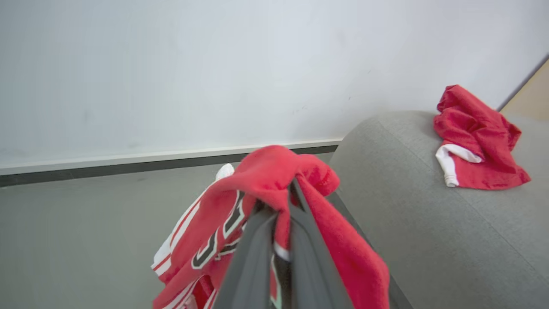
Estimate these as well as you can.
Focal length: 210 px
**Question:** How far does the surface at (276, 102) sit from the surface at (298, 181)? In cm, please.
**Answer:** 57.4

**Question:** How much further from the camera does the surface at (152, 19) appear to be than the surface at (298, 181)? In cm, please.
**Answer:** 29.2

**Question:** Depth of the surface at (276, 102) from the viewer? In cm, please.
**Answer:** 64.2

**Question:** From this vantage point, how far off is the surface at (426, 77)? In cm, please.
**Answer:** 80.8

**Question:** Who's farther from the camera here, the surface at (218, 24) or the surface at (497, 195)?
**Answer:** surface at (218, 24)

